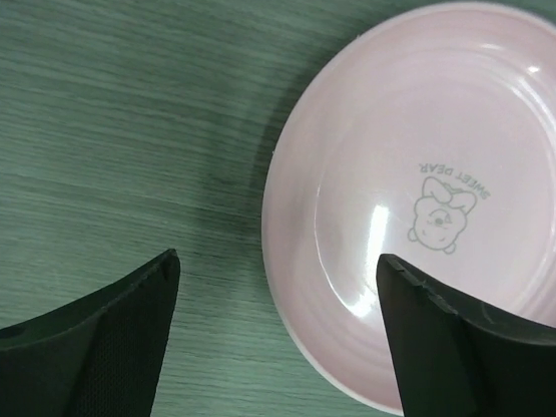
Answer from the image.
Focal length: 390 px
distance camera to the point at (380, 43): 16.8 centimeters
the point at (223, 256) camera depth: 19.1 centimeters
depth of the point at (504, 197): 20.7 centimeters
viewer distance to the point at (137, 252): 18.4 centimeters
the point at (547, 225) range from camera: 20.9 centimeters
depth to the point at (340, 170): 19.5 centimeters
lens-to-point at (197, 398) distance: 19.8 centimeters
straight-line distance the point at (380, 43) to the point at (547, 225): 13.8 centimeters
